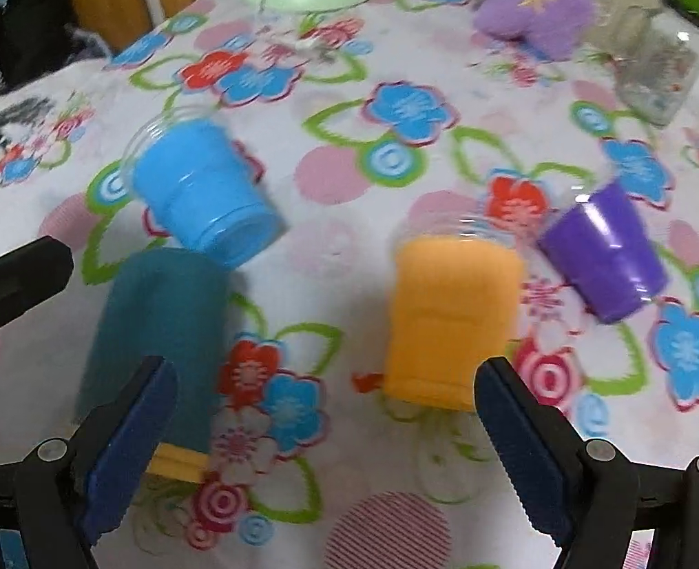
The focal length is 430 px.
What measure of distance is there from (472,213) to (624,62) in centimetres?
29.9

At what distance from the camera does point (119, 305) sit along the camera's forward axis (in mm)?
179

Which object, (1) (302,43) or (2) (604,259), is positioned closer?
(2) (604,259)

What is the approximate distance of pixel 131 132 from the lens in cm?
30.6

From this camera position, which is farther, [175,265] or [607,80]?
[607,80]

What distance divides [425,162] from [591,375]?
0.19 metres

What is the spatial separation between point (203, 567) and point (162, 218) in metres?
0.19

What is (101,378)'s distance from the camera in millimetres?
159

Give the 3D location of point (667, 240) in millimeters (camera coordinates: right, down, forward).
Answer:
(262, -29, 275)

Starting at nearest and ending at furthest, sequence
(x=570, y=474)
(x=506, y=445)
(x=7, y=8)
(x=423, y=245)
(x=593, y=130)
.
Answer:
(x=570, y=474), (x=506, y=445), (x=423, y=245), (x=593, y=130), (x=7, y=8)

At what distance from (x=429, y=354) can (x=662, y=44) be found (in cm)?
38.9

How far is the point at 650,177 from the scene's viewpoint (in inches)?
12.15

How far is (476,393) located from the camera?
118 mm

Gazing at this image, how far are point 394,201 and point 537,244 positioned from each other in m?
0.10

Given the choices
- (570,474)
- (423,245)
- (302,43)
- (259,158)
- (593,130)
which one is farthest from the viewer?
(302,43)

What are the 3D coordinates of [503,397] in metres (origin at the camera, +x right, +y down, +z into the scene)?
(0.039, 0.029, 0.100)

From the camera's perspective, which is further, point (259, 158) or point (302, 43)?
point (302, 43)

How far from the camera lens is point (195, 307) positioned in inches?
7.36

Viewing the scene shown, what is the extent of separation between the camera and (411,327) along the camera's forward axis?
7.30 inches

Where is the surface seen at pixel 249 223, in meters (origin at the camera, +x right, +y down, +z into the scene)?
(-0.052, -0.031, 0.217)

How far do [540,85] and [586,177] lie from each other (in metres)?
0.13

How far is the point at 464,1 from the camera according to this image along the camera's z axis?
44.3cm

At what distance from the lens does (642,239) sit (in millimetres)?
204
